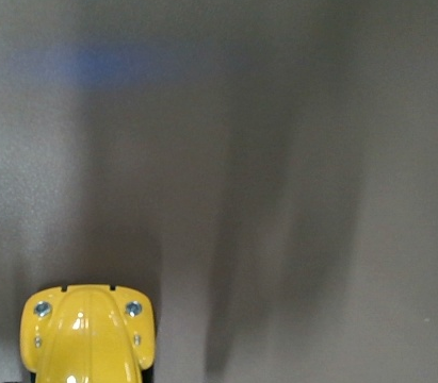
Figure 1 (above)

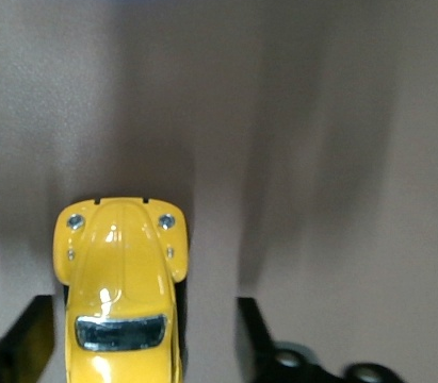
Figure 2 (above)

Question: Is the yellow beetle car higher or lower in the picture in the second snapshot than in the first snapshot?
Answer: higher

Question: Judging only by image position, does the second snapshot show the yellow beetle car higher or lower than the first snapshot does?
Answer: higher

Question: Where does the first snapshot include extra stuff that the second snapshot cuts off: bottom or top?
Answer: top

